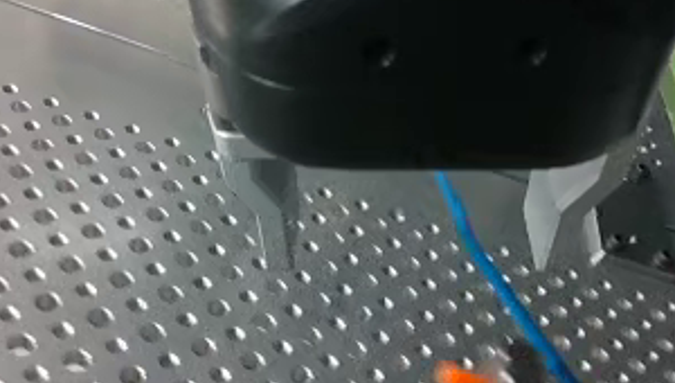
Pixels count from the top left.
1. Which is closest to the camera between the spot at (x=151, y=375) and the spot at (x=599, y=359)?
The nearer one is the spot at (x=151, y=375).
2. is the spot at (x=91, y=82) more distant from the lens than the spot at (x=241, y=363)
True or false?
true
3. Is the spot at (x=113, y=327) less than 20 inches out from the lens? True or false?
true
